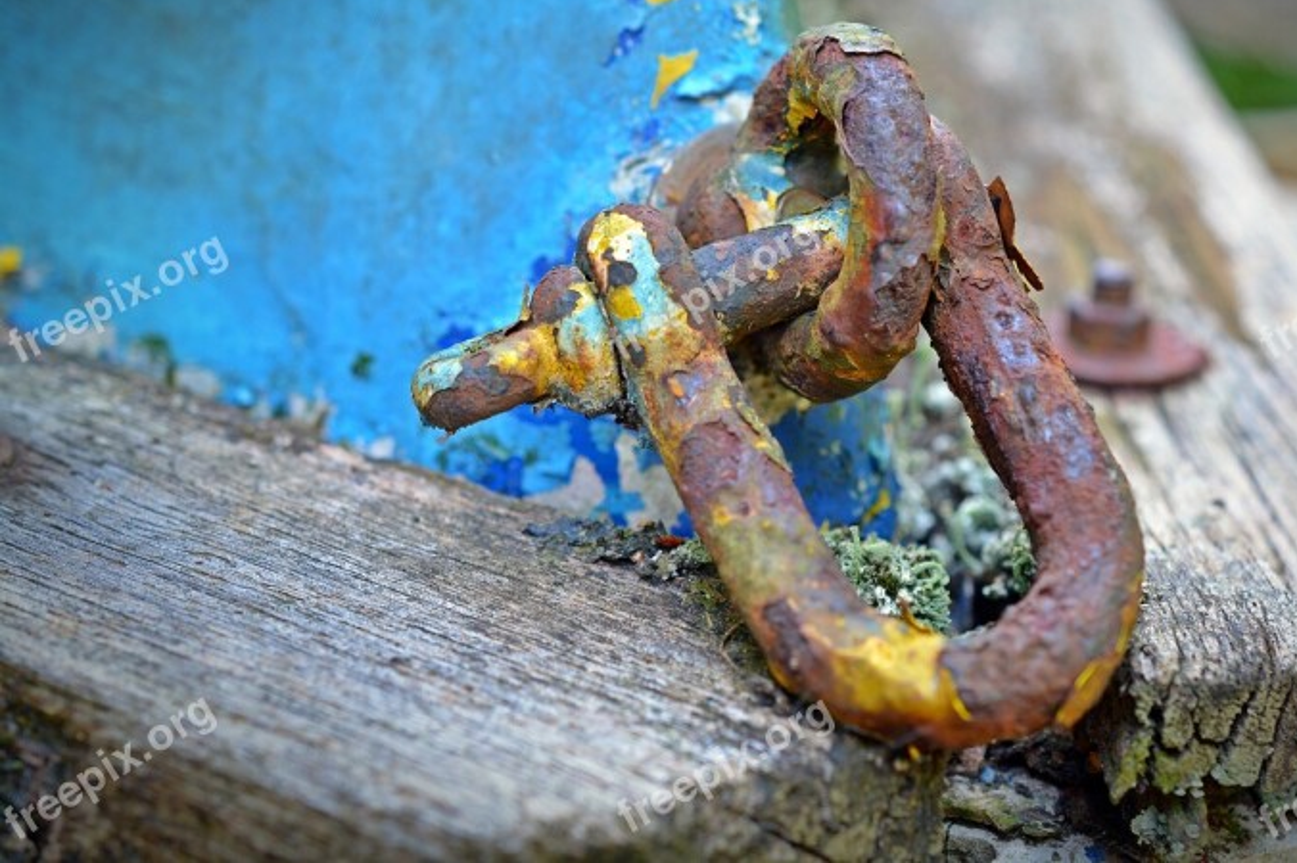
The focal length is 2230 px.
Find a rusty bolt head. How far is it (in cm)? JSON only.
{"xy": [1121, 336], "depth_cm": 46.7}
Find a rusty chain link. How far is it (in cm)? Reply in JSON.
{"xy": [835, 353], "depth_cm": 33.2}
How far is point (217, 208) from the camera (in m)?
0.439
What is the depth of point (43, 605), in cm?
33.3
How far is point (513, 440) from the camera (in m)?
0.392
